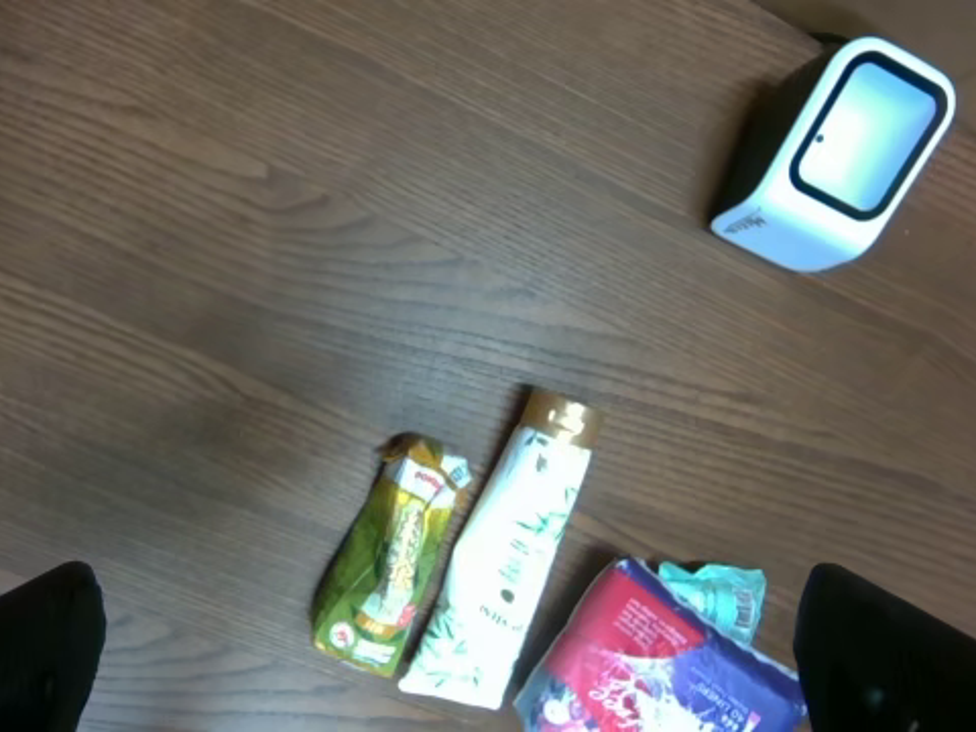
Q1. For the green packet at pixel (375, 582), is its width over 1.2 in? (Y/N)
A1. Y

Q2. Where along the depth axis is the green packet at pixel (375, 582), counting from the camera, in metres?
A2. about 0.384 m

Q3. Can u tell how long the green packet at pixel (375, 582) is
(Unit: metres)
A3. about 0.139 m

